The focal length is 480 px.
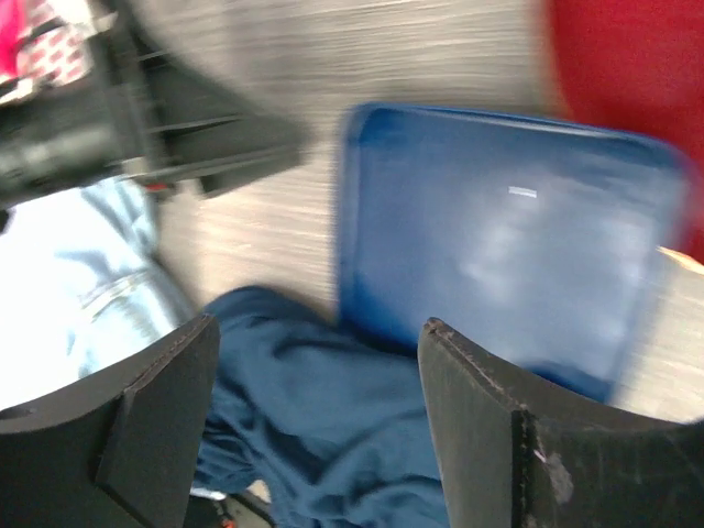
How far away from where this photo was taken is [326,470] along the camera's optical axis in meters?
0.359

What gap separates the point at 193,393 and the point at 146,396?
0.032 m

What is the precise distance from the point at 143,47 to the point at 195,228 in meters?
0.234

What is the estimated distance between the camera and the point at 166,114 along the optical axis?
0.776 feet

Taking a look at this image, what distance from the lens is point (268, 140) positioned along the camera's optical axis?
25.3 centimetres

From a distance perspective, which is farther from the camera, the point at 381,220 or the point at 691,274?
the point at 381,220

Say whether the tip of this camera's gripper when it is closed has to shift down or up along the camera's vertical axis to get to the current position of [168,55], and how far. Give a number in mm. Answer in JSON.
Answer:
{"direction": "up", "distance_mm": 126}

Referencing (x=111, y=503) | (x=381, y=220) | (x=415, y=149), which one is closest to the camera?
(x=111, y=503)

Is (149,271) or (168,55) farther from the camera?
(149,271)

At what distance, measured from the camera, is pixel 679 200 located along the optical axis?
0.229 meters

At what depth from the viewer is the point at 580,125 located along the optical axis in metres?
0.232

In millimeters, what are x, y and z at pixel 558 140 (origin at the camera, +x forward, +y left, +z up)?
(252, -106, 64)

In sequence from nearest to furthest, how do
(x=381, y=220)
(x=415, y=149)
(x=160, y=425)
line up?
(x=160, y=425) → (x=415, y=149) → (x=381, y=220)

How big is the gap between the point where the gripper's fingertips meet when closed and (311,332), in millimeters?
203

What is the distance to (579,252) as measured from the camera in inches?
10.41

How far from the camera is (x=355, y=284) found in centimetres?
34.7

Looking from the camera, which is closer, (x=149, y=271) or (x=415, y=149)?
(x=415, y=149)

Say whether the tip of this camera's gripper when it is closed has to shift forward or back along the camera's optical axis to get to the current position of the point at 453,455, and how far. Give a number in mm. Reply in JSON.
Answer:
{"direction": "back", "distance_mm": 37}

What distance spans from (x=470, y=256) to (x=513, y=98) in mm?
94

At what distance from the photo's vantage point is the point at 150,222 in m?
0.472

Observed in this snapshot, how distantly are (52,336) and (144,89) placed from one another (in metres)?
0.559

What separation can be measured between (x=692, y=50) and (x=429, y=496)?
293 millimetres

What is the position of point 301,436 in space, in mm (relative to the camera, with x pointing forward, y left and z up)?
(370, 40, -135)

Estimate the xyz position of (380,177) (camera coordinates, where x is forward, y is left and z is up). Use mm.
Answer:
(313, -18, 56)

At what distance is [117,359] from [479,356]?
0.472 meters

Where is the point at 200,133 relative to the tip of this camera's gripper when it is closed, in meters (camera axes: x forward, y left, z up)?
(0.096, 0.067, 0.088)

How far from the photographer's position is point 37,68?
393mm
